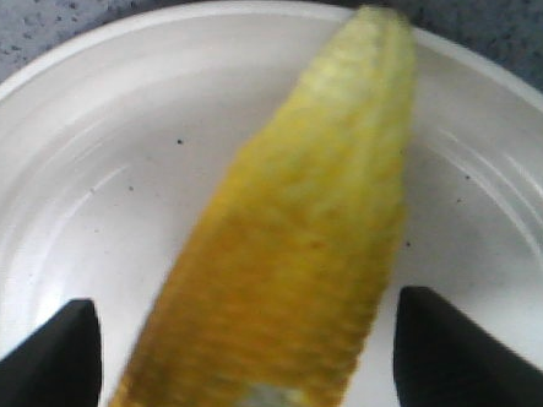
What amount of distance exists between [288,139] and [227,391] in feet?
0.155

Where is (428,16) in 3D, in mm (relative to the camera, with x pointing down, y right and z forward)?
(-44, 37, 143)

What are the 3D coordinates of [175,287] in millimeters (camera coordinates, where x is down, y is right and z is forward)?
(16, -18, 117)

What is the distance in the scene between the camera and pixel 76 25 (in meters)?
0.154

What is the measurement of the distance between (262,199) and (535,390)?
0.174ft

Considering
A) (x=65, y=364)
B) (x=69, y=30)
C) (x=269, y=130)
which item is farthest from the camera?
(x=69, y=30)

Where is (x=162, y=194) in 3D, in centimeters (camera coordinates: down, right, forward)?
(-0.2, -2.8, 15.3)

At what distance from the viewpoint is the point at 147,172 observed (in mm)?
150

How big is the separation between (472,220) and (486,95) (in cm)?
3.2

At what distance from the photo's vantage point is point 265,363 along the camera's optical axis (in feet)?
0.356

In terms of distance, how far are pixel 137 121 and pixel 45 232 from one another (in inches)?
1.54

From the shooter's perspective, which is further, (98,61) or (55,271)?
(55,271)

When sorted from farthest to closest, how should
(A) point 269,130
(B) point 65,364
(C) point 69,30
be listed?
(C) point 69,30 → (A) point 269,130 → (B) point 65,364

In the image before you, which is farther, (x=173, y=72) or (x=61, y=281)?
(x=61, y=281)

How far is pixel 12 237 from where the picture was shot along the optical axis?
15.3 centimetres

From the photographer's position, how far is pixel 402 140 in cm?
11.8

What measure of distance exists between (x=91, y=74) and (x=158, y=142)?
0.89 inches

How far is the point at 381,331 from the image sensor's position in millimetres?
157

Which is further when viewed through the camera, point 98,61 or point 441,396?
point 98,61

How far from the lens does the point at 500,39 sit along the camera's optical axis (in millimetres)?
143

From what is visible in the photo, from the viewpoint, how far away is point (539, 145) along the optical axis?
12.7cm

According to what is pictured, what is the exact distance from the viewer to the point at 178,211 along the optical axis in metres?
0.154

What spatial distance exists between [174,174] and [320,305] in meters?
0.059
